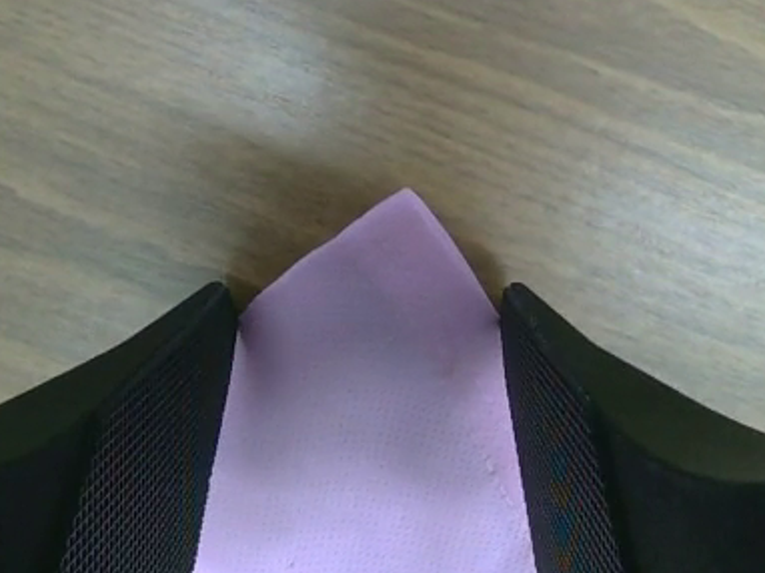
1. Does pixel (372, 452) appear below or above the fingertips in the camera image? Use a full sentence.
Pixel (372, 452) appears below the fingertips in the camera image.
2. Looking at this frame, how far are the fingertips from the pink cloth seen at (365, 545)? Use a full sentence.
The Euclidean distance from the gripper fingertips to the pink cloth seen at (365, 545) is 5.4 centimetres.
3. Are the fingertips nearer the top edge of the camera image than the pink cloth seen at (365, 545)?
Yes.
